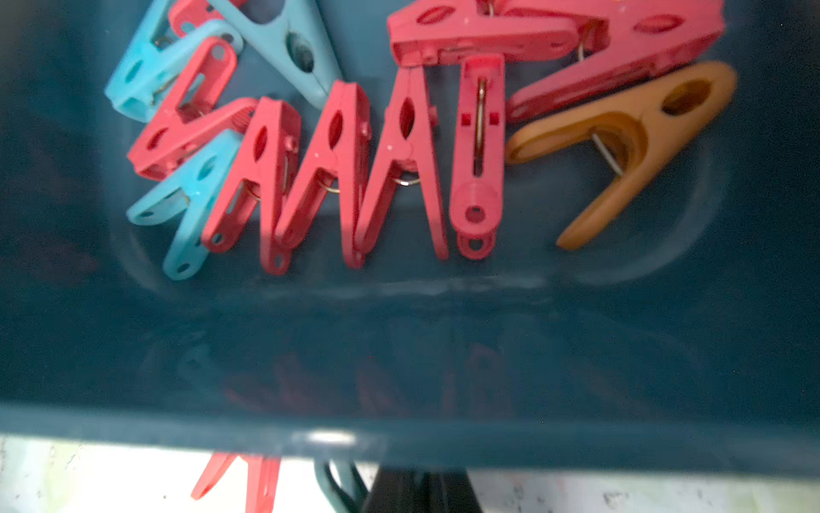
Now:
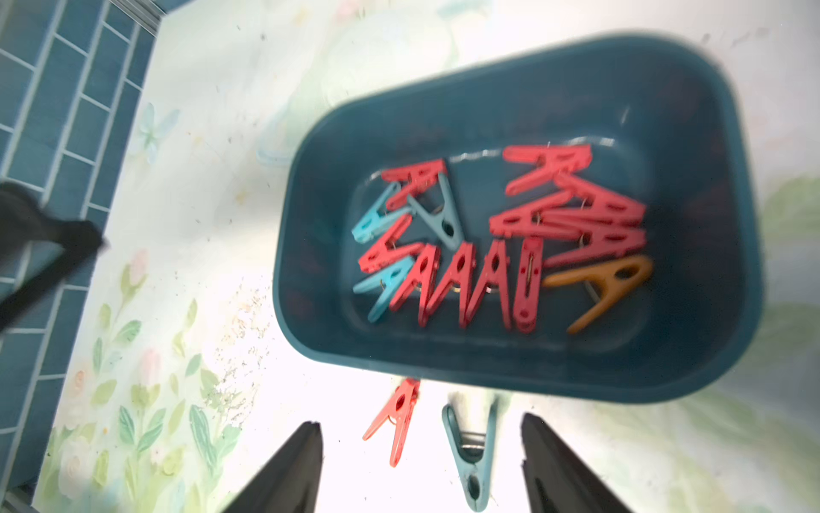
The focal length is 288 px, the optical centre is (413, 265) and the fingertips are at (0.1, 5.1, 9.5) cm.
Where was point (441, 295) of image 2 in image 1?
[307, 205]
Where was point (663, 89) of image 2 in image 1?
out of view
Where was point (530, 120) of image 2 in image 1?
out of view
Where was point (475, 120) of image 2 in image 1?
out of view
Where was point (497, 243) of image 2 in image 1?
[407, 74]
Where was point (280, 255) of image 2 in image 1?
out of view
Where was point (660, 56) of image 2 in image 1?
out of view
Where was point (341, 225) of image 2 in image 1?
[89, 88]
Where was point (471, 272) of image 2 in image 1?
[359, 148]
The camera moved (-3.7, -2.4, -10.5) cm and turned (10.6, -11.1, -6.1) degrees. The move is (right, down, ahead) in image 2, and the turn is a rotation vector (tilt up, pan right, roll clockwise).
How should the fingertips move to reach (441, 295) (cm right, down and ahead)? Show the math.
In image 1: (307, 205)
Lens distortion: small
With the camera's turn undone = (307, 205) rotated by (-10.6, 11.1, 6.1) degrees = (372, 253)
Parallax in x = 372 - 441 = -69 px
Pixels from centre = 372 - 413 = -41 px
Depth = (focal length * move right - pixels from centre * move ahead) / parallax = (288 * (-3.7) - (-41) * (-10.5)) / (-69) = (-1065.6 - 430.5) / (-69) = -1496.1 / (-69) = 21.7 cm
Right of the camera: about 2.1 cm
Down from the camera: about 2.1 cm
From the fingertips = (right, down, depth) - fingertips = (2.1, 2.1, 21.7) - (0.1, 5.1, 9.5) = (2.0, -3.0, 12.2) cm
Would the fingertips close on that exact spot? no
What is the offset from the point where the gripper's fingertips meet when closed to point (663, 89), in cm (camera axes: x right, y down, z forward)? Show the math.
In image 1: out of view, so can't triangulate
Depth: about 14.7 cm
Right of the camera: about 12.7 cm
Down from the camera: about -8.4 cm
From the fingertips = (right, down, depth) - fingertips = (12.7, -8.4, 14.7) - (0.1, 5.1, 9.5) = (12.6, -13.5, 5.2) cm
Would the fingertips close on that exact spot? no
